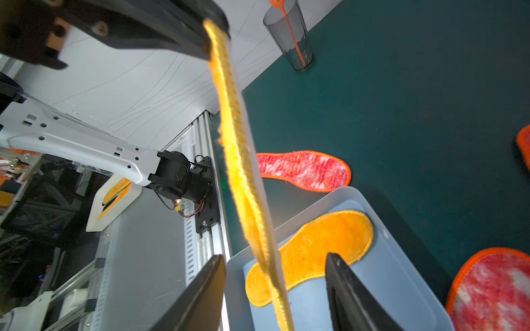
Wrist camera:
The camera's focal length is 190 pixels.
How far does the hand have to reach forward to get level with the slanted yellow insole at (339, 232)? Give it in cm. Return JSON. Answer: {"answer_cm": 14.8}
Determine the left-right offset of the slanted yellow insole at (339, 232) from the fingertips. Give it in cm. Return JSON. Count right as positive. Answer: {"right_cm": 10.4}
